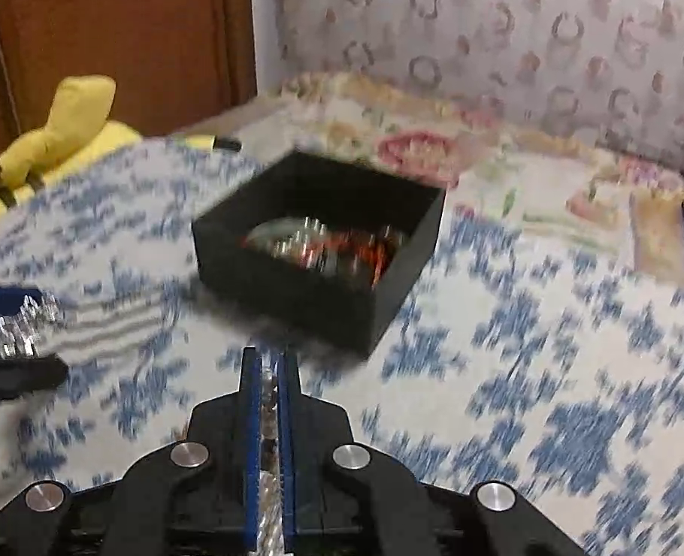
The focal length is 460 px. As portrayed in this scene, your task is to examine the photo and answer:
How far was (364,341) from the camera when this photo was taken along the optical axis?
0.263 metres

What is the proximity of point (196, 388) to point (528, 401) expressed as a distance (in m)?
0.192

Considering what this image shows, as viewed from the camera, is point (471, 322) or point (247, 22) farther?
point (247, 22)

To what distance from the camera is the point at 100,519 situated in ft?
0.204

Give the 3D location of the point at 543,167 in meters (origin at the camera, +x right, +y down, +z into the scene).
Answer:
(0.536, -0.278, 1.114)

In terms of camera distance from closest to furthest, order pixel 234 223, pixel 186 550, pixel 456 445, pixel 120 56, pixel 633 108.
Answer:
pixel 186 550
pixel 456 445
pixel 234 223
pixel 120 56
pixel 633 108

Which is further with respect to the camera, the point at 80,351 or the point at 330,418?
the point at 80,351

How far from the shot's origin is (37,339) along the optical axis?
19.9 centimetres

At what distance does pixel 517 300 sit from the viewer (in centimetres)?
31.6

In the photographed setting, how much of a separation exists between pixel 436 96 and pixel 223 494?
2.185 m

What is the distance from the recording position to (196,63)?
3.895ft

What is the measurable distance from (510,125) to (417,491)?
1.409m

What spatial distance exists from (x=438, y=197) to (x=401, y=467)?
0.806 ft

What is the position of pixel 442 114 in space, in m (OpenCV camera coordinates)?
(0.318, -0.489, 1.334)

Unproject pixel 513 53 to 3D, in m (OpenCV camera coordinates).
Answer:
(0.778, -0.945, 1.753)

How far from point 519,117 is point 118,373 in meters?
2.062

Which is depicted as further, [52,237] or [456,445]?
[52,237]

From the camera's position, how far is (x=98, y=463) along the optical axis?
20.5cm

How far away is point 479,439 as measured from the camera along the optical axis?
0.232 metres

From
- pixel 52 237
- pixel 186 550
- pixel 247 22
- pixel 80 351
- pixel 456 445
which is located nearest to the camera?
pixel 186 550

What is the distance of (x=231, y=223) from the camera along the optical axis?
0.313 metres

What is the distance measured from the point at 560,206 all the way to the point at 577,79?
1120 mm

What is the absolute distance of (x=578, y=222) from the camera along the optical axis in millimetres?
922
